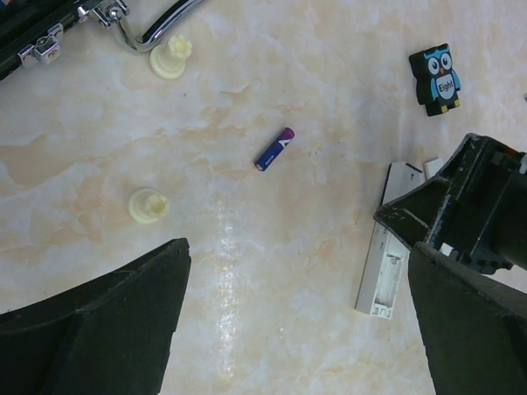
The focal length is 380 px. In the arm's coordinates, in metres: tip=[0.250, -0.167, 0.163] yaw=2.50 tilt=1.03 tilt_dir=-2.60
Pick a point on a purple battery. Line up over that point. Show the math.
Purple battery: at (285, 136)
Going straight down, the gripper lands at: (184, 237)
Gap right in the image ~ 0.078 m
Gap up in the image ~ 0.082 m
Image right, in the arm's axes = (cos(yaw), sin(yaw)) = (cos(2.50), sin(2.50)) = (-0.801, 0.598)
Image up, in the arm's axes = (-sin(yaw), cos(yaw)) = (-0.598, -0.801)
Move = gap right * image right + gap up * image up = 0.078 * (-0.801, 0.598) + 0.082 * (-0.598, -0.801) = (-0.112, -0.019) m
New position = tip + move = (0.250, -0.167) + (-0.112, -0.019) = (0.138, -0.186) m
Length of the move = sqrt((-0.112)**2 + (-0.019)**2) = 0.114 m
Lined up before the move (within 0.02 m)? 0.114 >= 0.02, so no
